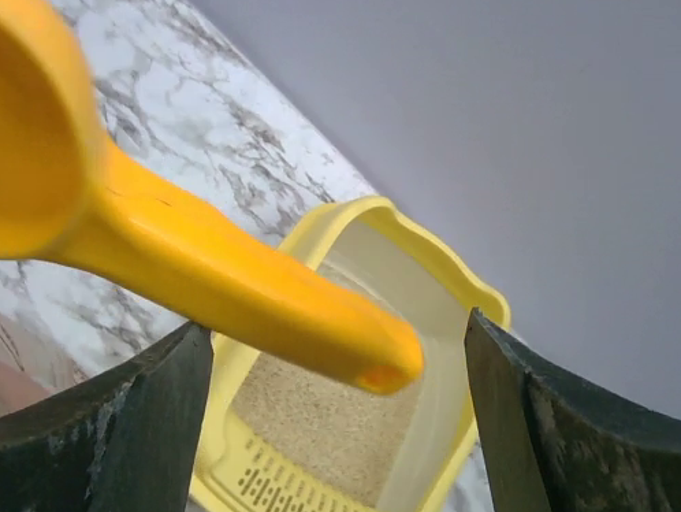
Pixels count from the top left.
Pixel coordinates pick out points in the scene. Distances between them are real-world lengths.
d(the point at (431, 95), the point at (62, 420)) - 64.8 cm.
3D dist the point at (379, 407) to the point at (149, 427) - 54.8 cm.
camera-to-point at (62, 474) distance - 7.5 cm.
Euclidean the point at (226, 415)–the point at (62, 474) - 39.8 cm.
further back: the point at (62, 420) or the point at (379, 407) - The point at (379, 407).
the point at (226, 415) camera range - 45.5 cm.
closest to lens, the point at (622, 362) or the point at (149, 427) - The point at (149, 427).
